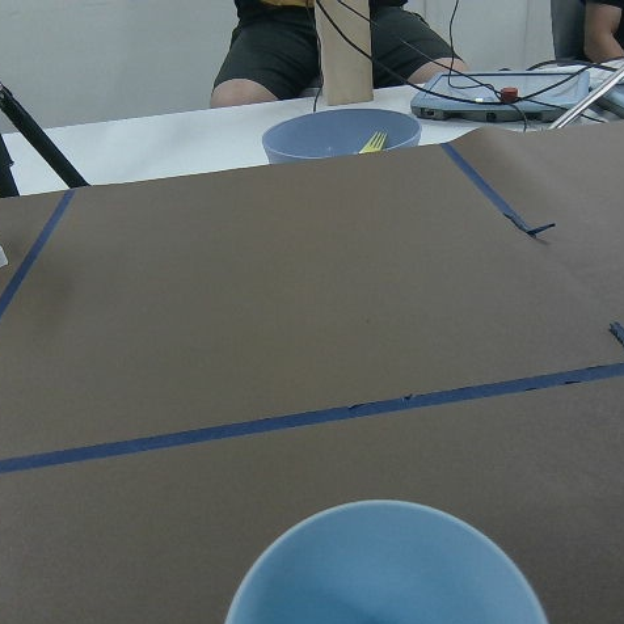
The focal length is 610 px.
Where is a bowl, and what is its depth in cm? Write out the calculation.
Position in the image: (334, 131)
Edge pixels: (262, 142), (418, 122)
Apparent span = √((418 - 262)² + (142 - 122)²) = 157 px
Real span ≈ 19.7 cm
Distance from the camera = focal length · real span / apparent span = 610 · 19.7 / 157 = 76.5 cm
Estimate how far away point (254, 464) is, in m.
0.301
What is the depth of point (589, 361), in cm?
34.6
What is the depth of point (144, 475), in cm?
30.1
